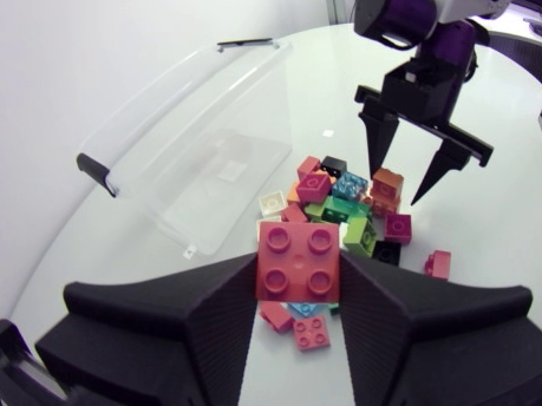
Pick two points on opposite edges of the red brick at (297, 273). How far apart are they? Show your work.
Actual size ≈ 3.1 cm
Edges: (297, 221), (297, 302)
Size in the image = 302 − 221 = 81 px
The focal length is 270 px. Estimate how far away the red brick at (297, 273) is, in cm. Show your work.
Distance = focal length × actual size ÷ size in the image = 270 × 3.1 ÷ 81 = 10.3 cm
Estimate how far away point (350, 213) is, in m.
0.304
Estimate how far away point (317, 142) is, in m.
0.445
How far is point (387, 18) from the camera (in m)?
0.175
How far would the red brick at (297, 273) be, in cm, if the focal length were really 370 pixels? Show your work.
Distance = focal length × actual size ÷ size in the image = 370 × 3.1 ÷ 81 = 14.2 cm
